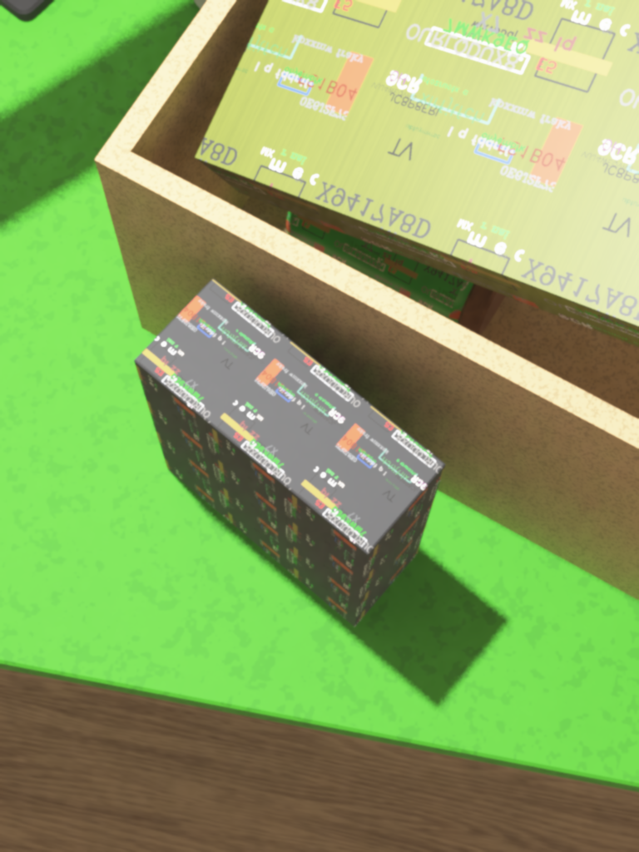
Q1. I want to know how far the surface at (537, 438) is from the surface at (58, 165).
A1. 0.414 m

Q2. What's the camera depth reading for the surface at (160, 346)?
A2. 0.722 m

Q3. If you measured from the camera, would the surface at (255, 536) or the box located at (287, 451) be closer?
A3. The box located at (287, 451)

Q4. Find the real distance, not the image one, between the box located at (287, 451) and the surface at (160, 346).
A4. 0.085 m

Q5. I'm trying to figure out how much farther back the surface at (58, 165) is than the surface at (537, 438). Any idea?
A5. 0.234 m

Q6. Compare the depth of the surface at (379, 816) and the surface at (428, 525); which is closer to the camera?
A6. The surface at (428, 525)

